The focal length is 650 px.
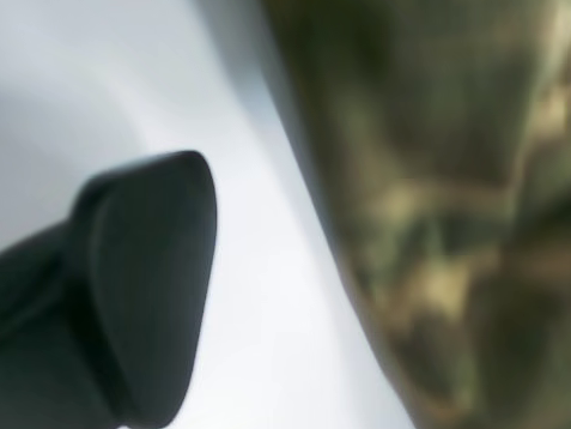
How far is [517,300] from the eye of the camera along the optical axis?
0.169 meters

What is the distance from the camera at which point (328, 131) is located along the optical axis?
0.148 m

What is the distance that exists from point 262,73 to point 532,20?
6.1 cm

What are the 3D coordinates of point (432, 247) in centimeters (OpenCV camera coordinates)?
(3.8, 0.8, 16.3)

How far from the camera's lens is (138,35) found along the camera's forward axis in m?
0.131

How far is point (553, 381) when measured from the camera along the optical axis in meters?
0.166

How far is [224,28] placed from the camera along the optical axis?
13.9 cm

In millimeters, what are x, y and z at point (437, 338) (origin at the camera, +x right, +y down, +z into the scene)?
(40, 33, 166)

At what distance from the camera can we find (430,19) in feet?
0.448

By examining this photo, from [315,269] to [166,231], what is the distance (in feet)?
0.214

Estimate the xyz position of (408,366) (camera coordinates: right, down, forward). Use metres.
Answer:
(0.032, 0.039, 0.163)

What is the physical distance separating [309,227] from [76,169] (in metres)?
0.050

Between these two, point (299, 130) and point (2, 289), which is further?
point (299, 130)

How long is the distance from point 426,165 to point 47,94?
0.080 m

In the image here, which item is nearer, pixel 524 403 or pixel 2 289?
pixel 2 289

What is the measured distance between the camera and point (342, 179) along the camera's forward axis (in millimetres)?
151

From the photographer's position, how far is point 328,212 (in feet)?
0.507

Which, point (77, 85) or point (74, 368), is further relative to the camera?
point (77, 85)

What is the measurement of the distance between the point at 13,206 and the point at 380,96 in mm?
74

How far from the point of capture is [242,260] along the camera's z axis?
145 mm

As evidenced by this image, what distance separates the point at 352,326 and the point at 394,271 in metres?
0.017
